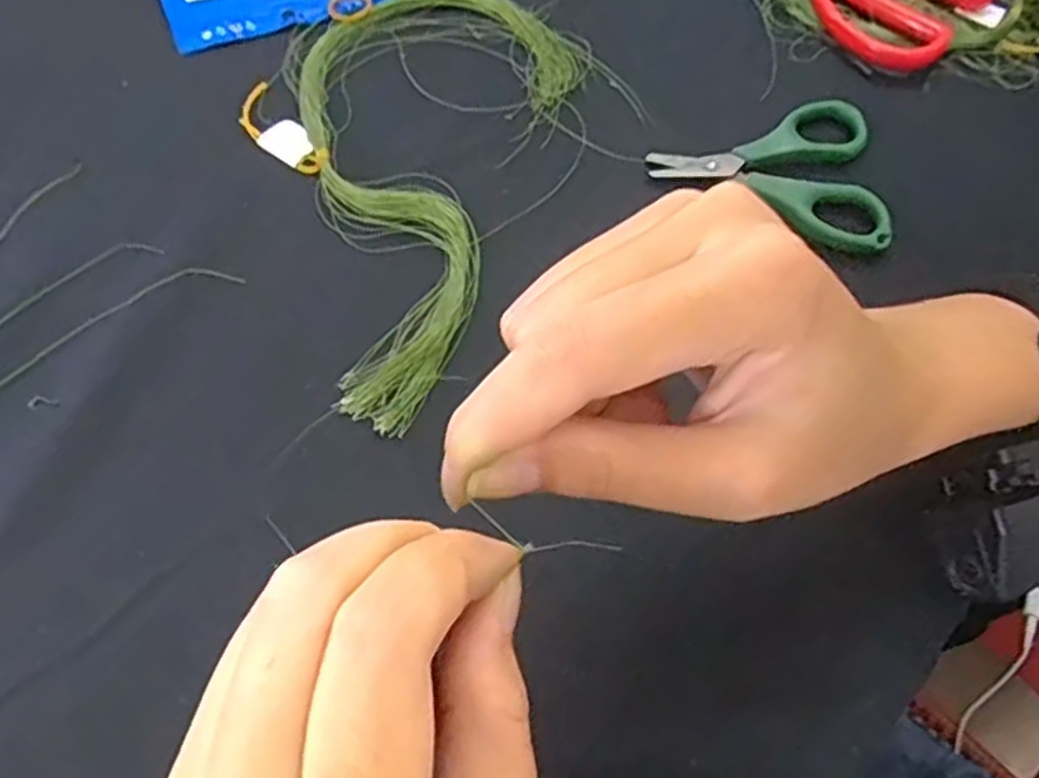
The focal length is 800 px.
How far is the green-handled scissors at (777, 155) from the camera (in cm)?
33.8
